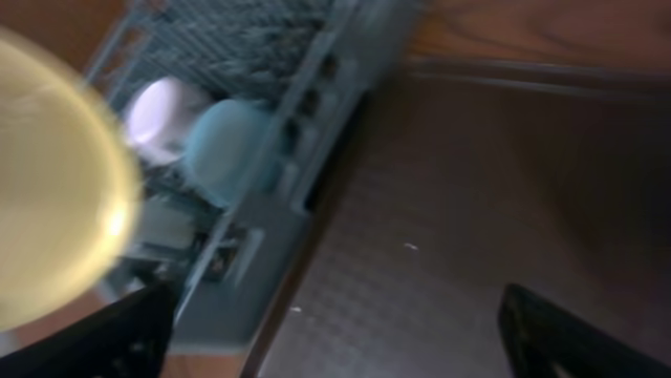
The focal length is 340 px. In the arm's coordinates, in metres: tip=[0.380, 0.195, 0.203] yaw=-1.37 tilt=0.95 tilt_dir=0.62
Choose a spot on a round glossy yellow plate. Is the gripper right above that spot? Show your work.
Round glossy yellow plate: pixel (68, 169)
Spot straight below the gripper: (465, 327)
Gap right in the image ≈ -0.189 m
Gap up in the image ≈ 0.089 m
Image right, in the arm's axes = (cos(yaw), sin(yaw)) = (cos(-1.37), sin(-1.37)) = (0.199, -0.980)
Image up, in the arm's axes = (-sin(yaw), cos(yaw)) = (0.980, 0.199)
Move = gap right × image right + gap up × image up = -0.189 × (0.199, -0.980) + 0.089 × (0.980, 0.199) = (0.050, 0.203) m
New position = tip + move = (0.380, 0.195) + (0.050, 0.203) = (0.430, 0.398) m
Distance to move = √(0.050² + 0.203²) = 0.209 m
Lined up (within 0.02 m)? 0.209 ≥ 0.02, so no
